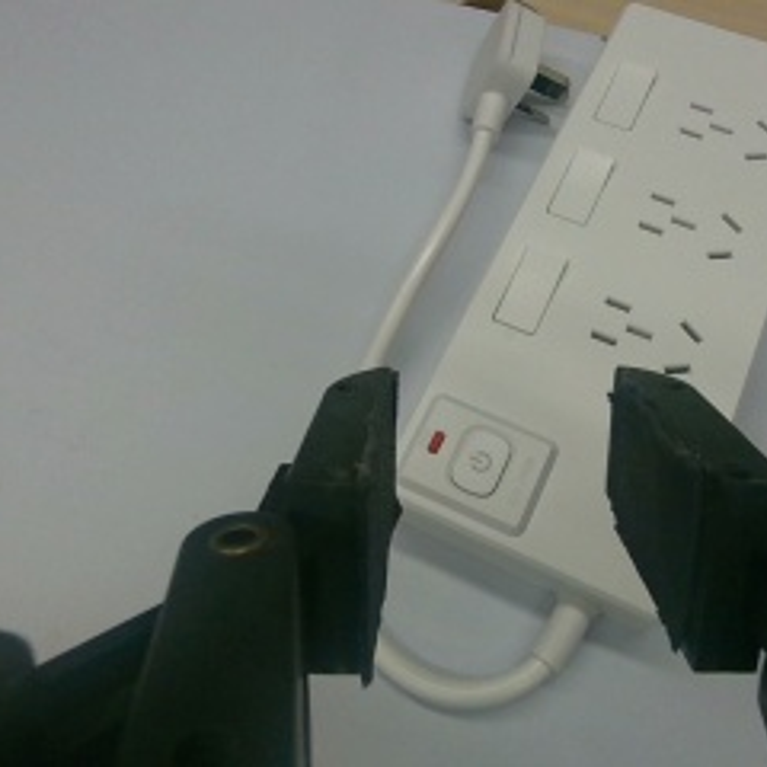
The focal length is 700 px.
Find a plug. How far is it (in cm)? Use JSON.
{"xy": [506, 75], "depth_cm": 24.8}
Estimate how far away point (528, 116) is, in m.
0.278
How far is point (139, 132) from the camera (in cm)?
28.0
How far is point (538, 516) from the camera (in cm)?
18.8
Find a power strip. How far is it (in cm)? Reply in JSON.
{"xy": [631, 279], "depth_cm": 21.8}
